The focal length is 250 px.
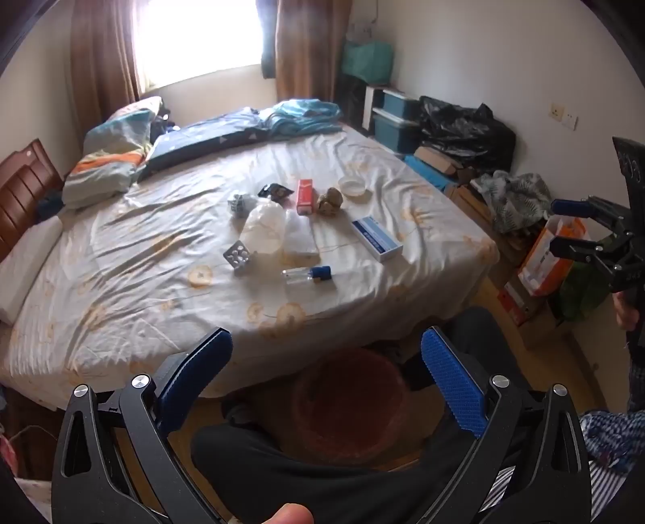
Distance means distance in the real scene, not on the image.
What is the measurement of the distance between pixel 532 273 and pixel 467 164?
2.646 feet

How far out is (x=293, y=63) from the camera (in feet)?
5.460

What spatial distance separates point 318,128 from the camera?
1.116 m

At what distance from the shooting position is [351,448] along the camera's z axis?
1.638ft

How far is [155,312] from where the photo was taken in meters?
0.460

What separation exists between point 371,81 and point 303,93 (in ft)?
2.081

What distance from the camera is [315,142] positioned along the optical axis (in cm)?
104.1

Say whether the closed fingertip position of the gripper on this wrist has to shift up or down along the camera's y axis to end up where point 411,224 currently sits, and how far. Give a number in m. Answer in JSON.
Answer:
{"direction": "up", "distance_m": 0.139}

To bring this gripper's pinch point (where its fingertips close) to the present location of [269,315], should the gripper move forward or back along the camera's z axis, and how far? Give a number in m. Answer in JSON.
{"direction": "forward", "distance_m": 0.330}

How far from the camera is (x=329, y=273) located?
0.510m

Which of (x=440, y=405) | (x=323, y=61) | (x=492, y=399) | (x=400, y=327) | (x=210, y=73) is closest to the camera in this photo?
(x=492, y=399)

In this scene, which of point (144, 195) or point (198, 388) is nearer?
point (198, 388)

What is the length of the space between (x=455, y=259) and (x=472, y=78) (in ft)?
4.477

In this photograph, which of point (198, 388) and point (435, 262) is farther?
point (435, 262)

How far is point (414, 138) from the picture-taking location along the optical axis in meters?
1.593

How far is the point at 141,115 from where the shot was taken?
3.500 feet

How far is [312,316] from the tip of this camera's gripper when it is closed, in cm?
34.0

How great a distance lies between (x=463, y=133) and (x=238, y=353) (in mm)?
1599

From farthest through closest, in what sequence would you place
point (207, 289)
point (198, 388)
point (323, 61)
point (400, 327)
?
point (323, 61)
point (400, 327)
point (207, 289)
point (198, 388)

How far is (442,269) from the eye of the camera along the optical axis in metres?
0.541

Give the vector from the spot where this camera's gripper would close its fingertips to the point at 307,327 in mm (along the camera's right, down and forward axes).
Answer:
(-25, 89, 334)

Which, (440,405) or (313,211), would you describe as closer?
(313,211)

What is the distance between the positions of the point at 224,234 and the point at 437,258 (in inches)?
21.41

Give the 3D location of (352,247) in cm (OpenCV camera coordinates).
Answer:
(7.4, -3.7, 57.9)

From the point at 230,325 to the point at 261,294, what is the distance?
9.0cm

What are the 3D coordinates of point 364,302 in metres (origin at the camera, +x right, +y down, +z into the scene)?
(0.088, 0.078, 0.489)

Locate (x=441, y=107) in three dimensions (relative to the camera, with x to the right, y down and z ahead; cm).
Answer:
(78.5, -100.8, 124.0)
